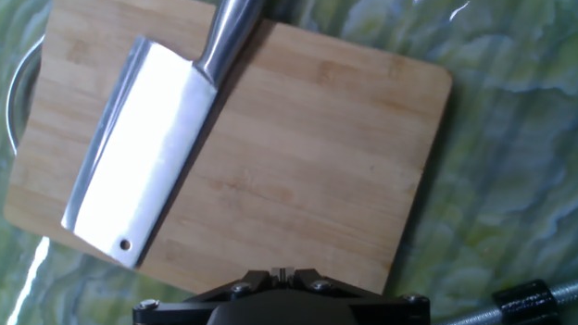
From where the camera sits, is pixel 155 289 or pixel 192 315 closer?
pixel 192 315

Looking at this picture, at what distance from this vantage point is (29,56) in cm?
36.6

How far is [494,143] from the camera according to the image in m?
0.319

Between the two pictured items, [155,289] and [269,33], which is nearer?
[269,33]

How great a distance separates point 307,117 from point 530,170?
172mm

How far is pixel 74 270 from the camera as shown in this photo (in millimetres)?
379

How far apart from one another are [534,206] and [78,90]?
0.373 metres

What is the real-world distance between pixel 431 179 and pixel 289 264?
13.0 cm

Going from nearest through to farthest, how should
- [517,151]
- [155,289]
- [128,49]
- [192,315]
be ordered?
[192,315], [517,151], [128,49], [155,289]

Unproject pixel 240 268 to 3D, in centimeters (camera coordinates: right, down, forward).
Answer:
(-3.9, 8.5, 33.7)

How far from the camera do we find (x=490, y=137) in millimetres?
319

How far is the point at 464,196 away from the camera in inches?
12.79

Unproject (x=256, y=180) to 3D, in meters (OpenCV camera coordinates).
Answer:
(-0.026, 0.014, 0.331)

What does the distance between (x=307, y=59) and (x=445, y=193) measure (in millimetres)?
148

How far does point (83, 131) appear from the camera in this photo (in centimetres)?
35.0

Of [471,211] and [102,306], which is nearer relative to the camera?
[471,211]

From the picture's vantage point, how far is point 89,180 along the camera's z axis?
348mm

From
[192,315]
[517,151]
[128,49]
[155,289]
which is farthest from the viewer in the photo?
[155,289]

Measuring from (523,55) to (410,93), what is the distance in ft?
0.290

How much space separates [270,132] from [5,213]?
24.5 cm

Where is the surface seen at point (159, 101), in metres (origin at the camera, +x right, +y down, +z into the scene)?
(-0.102, -0.048, 0.332)

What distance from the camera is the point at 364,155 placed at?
0.318 metres

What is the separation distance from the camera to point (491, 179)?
32.1cm
